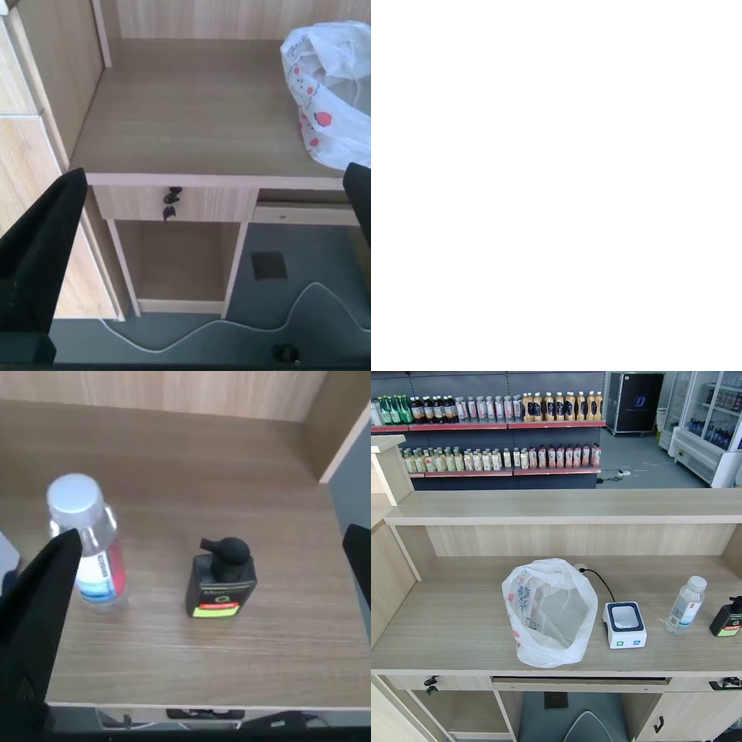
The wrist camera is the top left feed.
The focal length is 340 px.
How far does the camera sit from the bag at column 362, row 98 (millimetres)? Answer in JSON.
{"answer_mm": 677}
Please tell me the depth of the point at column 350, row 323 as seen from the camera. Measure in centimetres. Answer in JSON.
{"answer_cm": 105.1}
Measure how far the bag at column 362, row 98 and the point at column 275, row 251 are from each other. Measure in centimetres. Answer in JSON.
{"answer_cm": 65.4}
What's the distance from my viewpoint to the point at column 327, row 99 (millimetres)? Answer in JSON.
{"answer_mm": 523}
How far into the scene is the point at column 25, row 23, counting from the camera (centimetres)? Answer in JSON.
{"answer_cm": 39.9}
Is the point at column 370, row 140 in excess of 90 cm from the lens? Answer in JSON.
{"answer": false}
